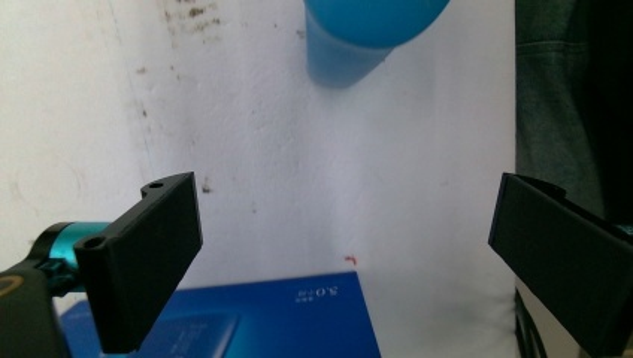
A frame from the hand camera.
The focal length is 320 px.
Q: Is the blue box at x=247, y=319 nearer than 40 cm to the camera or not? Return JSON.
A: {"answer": true}
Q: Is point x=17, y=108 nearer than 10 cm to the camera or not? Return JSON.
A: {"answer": false}
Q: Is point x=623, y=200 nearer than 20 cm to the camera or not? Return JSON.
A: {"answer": false}
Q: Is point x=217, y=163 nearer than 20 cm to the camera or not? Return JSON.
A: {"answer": false}
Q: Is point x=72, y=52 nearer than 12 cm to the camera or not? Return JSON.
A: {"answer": false}
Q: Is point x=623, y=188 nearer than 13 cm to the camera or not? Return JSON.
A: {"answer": false}
